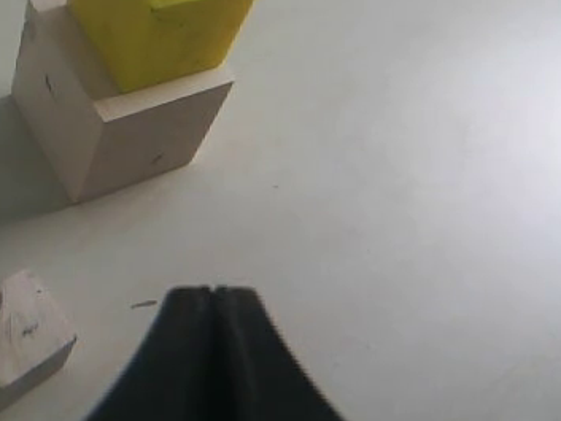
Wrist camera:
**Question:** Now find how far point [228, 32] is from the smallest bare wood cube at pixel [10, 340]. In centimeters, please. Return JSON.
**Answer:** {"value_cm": 16.9}

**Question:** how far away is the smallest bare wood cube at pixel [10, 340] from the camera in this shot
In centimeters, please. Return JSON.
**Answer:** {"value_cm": 32.5}

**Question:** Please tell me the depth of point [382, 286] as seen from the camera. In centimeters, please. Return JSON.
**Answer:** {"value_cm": 46.4}

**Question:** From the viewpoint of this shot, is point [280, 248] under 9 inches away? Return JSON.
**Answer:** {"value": false}

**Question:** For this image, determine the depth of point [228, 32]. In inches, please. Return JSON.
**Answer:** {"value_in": 14.4}

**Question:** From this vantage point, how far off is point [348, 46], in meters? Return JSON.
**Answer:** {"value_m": 0.561}

